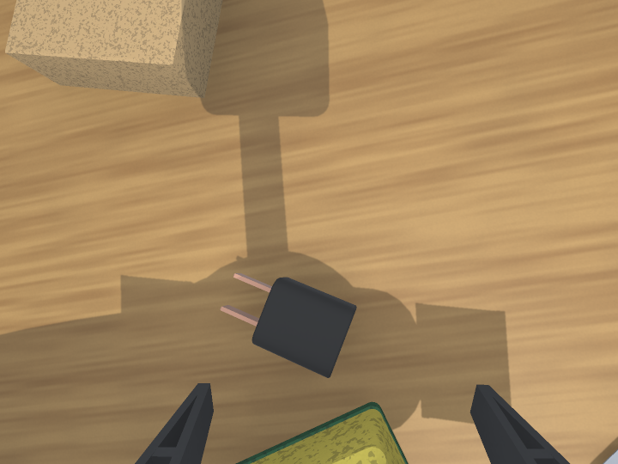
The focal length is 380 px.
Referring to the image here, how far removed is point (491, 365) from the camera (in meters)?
0.132

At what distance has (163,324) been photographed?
6.01 inches

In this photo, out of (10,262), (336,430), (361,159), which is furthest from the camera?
(10,262)

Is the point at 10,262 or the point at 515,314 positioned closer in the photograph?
the point at 515,314

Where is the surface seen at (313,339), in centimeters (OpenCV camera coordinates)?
(0.2, 3.5, 12.2)

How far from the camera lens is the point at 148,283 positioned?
0.510 feet

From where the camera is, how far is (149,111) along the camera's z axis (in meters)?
0.163

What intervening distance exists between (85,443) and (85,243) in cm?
8.2

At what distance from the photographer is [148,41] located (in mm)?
135

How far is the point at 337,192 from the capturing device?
14.6 centimetres

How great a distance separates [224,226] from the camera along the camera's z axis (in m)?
0.153

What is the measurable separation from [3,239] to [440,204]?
0.619 feet

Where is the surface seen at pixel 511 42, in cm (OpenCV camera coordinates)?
(7.6, -7.1, 14.1)

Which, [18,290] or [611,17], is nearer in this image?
[611,17]

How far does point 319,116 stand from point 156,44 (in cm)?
6.4

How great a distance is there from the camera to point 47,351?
0.524 feet

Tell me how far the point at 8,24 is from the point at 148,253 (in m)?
0.135
